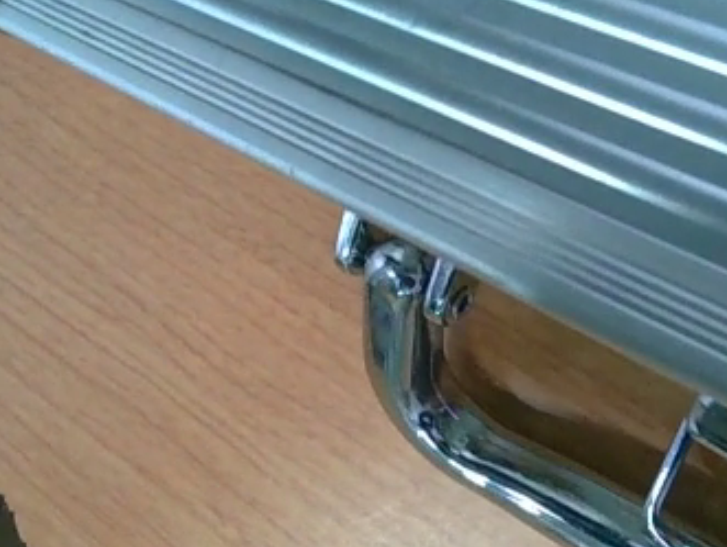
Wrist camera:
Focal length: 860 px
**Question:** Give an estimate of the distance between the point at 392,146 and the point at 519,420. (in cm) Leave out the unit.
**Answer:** 7.1

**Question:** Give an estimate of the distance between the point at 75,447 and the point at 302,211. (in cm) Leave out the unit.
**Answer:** 7.5

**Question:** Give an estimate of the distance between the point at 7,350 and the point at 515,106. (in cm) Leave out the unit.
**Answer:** 16.0

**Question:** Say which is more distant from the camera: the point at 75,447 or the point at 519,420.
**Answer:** point at 75,447

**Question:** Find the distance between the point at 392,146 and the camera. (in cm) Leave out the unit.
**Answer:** 7.0

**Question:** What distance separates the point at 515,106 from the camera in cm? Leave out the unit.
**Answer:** 6.4

